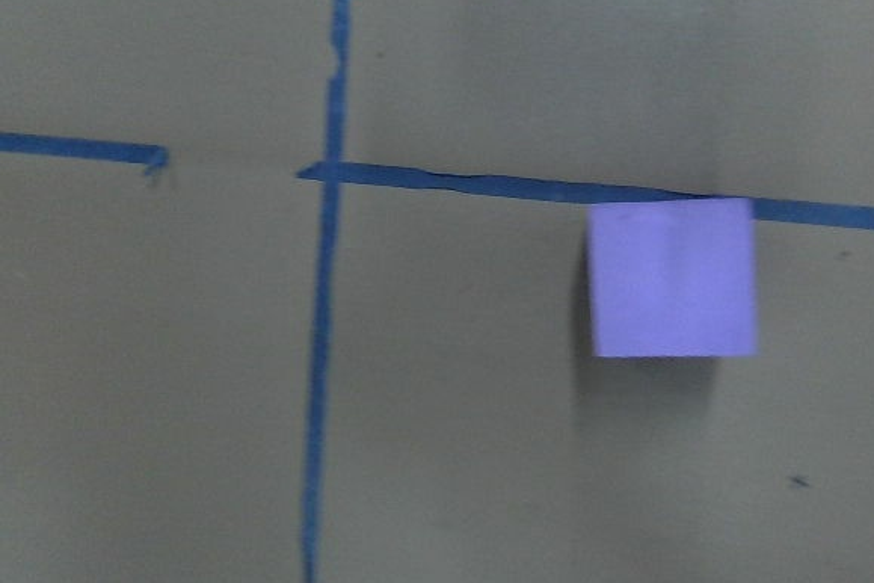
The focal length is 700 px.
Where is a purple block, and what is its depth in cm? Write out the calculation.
Location: (672, 263)
Endpoints: (591, 280), (754, 276)
Apparent size = sqrt((754 - 591)^2 + (280 - 276)^2) = 163 px
Physical size: about 6.1 cm
Distance from the camera = focal length * physical size / apparent size = 700 * 6.1 / 163 = 26.2 cm
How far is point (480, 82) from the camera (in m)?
0.33
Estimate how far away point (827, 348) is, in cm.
31.8
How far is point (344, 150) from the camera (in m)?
0.34
